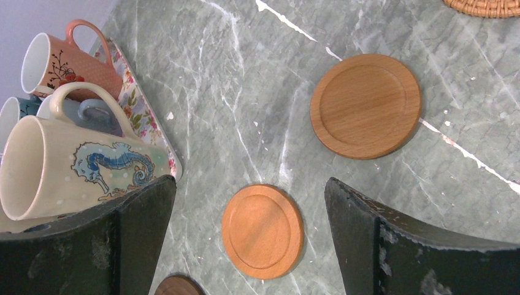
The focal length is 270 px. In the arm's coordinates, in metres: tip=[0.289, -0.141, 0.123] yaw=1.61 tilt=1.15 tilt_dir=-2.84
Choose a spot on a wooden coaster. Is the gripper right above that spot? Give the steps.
Wooden coaster: at (365, 102)
Going straight down, the gripper lands at: (312, 188)
Offset right in the image ≈ 0.052 m
Offset up in the image ≈ 0.070 m
Image right, in the arm's axes = (cos(yaw), sin(yaw)) = (cos(1.61), sin(1.61)) = (-0.039, 0.999)
Image up, in the arm's axes = (-sin(yaw), cos(yaw)) = (-0.999, -0.039)
Move = offset right × image right + offset up × image up = 0.052 × (-0.039, 0.999) + 0.070 × (-0.999, -0.039) = (-0.072, 0.049) m
New position = tip + move = (0.289, -0.141) + (-0.072, 0.049) = (0.217, -0.092) m
Length of the move = √((-0.072)² + 0.049²) = 0.087 m
Lined up (within 0.02 m)? 0.087 ≥ 0.02, so no
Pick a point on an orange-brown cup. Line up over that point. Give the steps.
Orange-brown cup: at (58, 64)
Going straight down, the gripper lands at: (312, 188)
Offset right in the image ≈ -0.288 m
Offset up in the image ≈ 0.151 m
Image right, in the arm's axes = (cos(yaw), sin(yaw)) = (cos(1.61), sin(1.61)) = (-0.039, 0.999)
Image up, in the arm's axes = (-sin(yaw), cos(yaw)) = (-0.999, -0.039)
Move = offset right × image right + offset up × image up = -0.288 × (-0.039, 0.999) + 0.151 × (-0.999, -0.039) = (-0.140, -0.294) m
New position = tip + move = (0.289, -0.141) + (-0.140, -0.294) = (0.149, -0.435) m
Length of the move = √((-0.140)² + (-0.294)²) = 0.326 m
Lined up before the move (within 0.02 m)? 0.326 ≥ 0.02, so no
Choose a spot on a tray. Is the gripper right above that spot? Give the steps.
Tray: at (132, 101)
Going straight down, the gripper lands at: (312, 188)
Offset right in the image ≈ -0.273 m
Offset up in the image ≈ 0.133 m
Image right, in the arm's axes = (cos(yaw), sin(yaw)) = (cos(1.61), sin(1.61)) = (-0.039, 0.999)
Image up, in the arm's axes = (-sin(yaw), cos(yaw)) = (-0.999, -0.039)
Move = offset right × image right + offset up × image up = -0.273 × (-0.039, 0.999) + 0.133 × (-0.999, -0.039) = (-0.122, -0.278) m
New position = tip + move = (0.289, -0.141) + (-0.122, -0.278) = (0.167, -0.419) m
Length of the move = √((-0.122)² + (-0.278)²) = 0.304 m
Lined up (within 0.02 m)? 0.304 ≥ 0.02, so no
